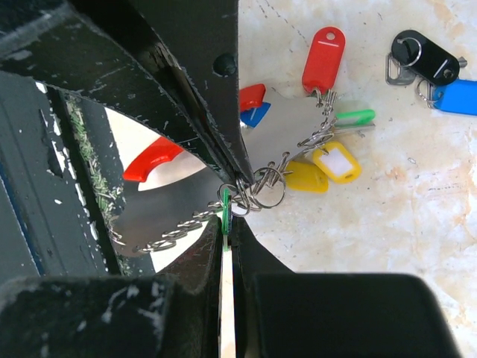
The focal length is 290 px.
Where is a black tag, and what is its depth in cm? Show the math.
Location: (436, 65)
Endpoints: (395, 38), (456, 79)
Size in pixels = √((456 − 395)² + (79 − 38)²) = 73 px
True size ≈ 4.9 cm
Depth = focal length × true size / size in pixels = 290 × 4.9 / 73 = 19.5 cm
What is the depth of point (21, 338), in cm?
3.0
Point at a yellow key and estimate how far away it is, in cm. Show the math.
Location: (338, 164)
Endpoints: (326, 174), (348, 152)
Size in pixels = √((348 − 326)² + (174 − 152)²) = 31 px
True size ≈ 2.2 cm
Depth = focal length × true size / size in pixels = 290 × 2.2 / 31 = 20.6 cm
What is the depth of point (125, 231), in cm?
17.4
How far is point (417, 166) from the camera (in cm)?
21.6
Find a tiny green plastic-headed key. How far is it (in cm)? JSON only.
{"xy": [358, 117], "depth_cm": 20.7}
